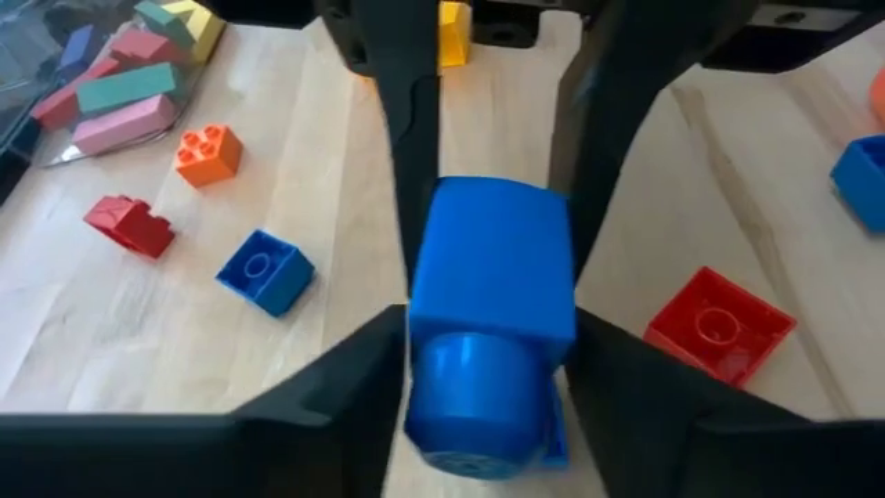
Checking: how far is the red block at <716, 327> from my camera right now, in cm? 15
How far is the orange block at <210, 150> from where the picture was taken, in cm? 28
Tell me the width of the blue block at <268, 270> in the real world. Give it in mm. 39
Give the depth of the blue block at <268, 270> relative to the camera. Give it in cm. 21
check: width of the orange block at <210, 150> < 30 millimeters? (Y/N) N
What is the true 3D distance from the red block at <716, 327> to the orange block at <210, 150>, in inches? 11
